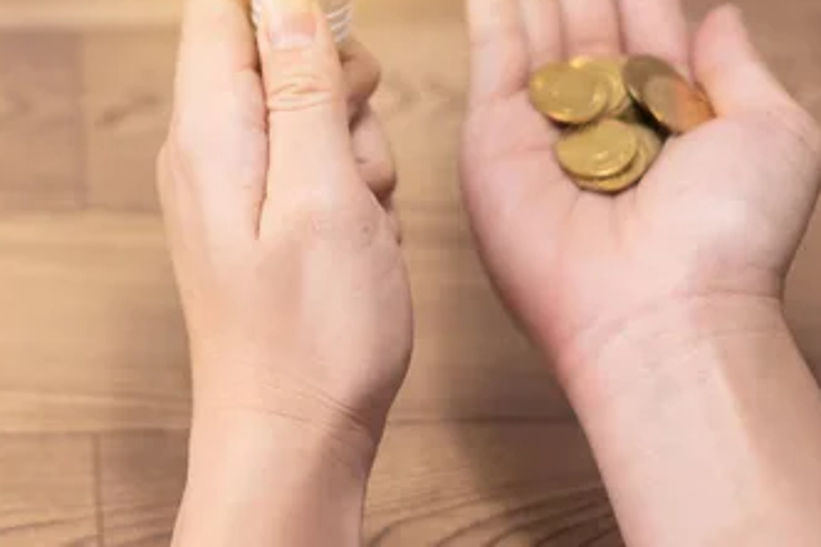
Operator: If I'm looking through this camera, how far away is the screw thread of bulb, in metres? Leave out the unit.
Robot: 0.587
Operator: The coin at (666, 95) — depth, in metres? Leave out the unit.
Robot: 0.648
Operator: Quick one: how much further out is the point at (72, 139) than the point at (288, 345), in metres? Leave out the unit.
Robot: 0.153
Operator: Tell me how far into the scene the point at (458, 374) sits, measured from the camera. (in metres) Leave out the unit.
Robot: 0.663
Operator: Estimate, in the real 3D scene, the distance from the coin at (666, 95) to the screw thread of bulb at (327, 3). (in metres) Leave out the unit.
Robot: 0.116
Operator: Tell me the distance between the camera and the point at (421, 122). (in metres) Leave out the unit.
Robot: 0.726
